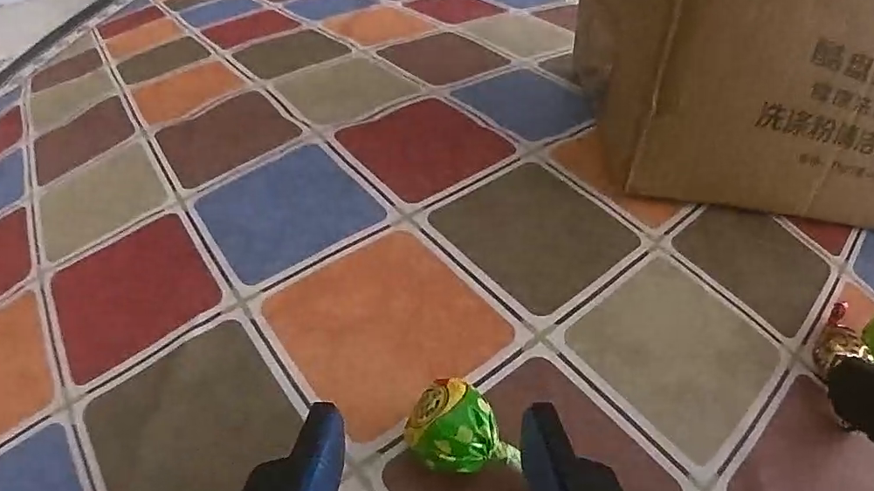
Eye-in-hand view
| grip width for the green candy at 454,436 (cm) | 2.2 |
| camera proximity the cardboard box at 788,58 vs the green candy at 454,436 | green candy |
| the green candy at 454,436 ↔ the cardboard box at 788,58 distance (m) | 0.184 |
